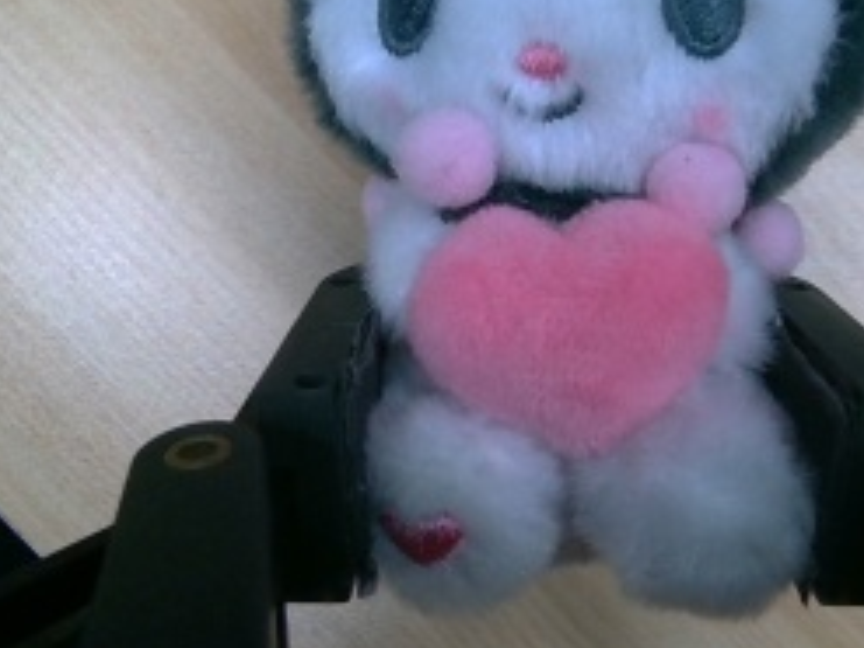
<question>The pink felt heart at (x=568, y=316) should sit in the middle of the final image. Adding canvas is not allowed, only trimming: which side, right or left?</question>
<answer>left</answer>
<question>If the camera pans left, does the pink felt heart leave the frame later or earlier than whatever is at the centre right now?</question>
<answer>earlier</answer>
